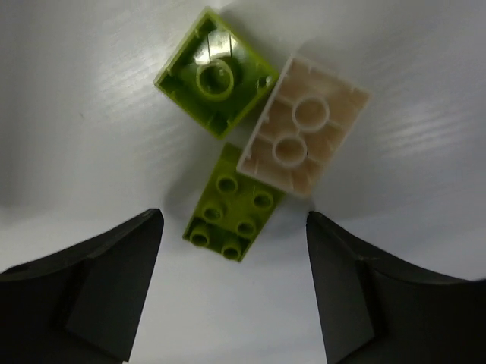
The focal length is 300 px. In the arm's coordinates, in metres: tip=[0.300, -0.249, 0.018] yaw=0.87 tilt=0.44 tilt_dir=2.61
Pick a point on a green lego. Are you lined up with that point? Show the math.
Green lego: at (215, 76)
Spot straight below the gripper: (230, 218)
Offset right in the picture: about -0.003 m
Offset up in the picture: about 0.069 m
Picture right, in the arm's axes = (cos(yaw), sin(yaw)) = (cos(0.87), sin(0.87)) = (0.645, 0.764)
Picture up, in the arm's axes = (-sin(yaw), cos(yaw)) = (-0.764, 0.645)
Move = offset right * picture right + offset up * picture up = -0.003 * (0.645, 0.764) + 0.069 * (-0.764, 0.645) = (-0.055, 0.042) m
Target = tip + move = (0.300, -0.249) + (-0.055, 0.042) = (0.245, -0.207) m
Length of the move = sqrt((-0.055)^2 + 0.042^2) = 0.069 m
Lined up (within 0.02 m)? 0.069 >= 0.02, so no
